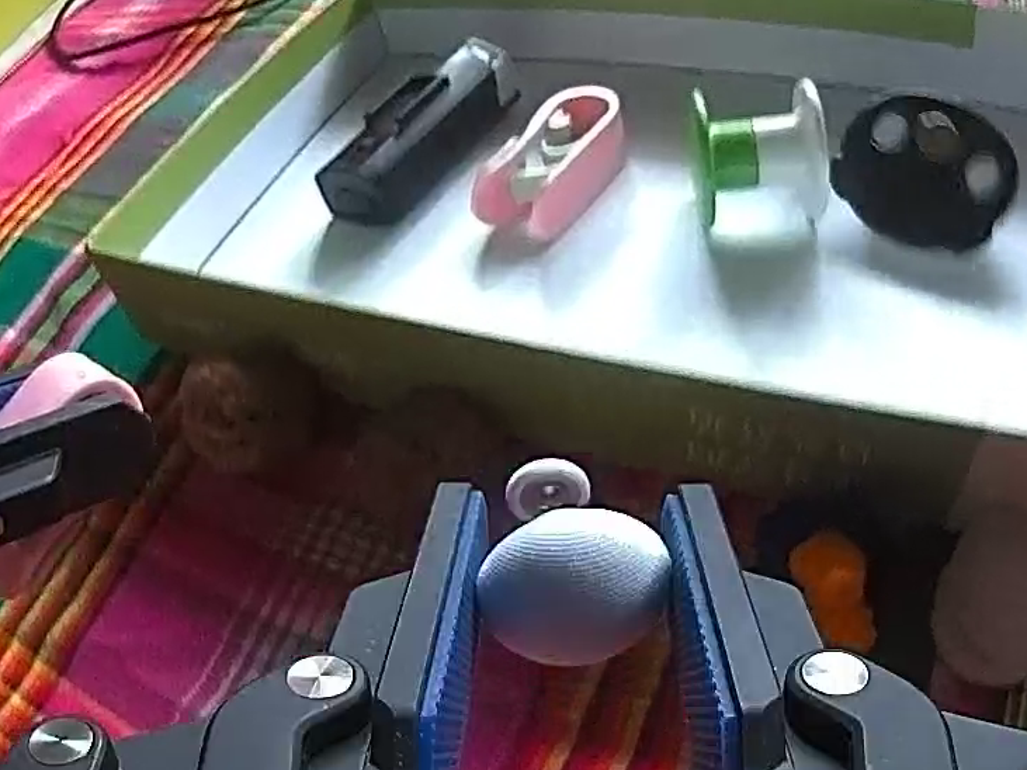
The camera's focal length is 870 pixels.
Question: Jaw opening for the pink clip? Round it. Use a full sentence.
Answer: The physical width of the pink clip comes out to 1 inch.

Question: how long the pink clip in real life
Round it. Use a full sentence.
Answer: The actual length of the pink clip is close to 2 inches.

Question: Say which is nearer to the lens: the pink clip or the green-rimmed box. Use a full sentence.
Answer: Of the pink clip and the green-rimmed box, the one in front from the camera's view is the green-rimmed box.

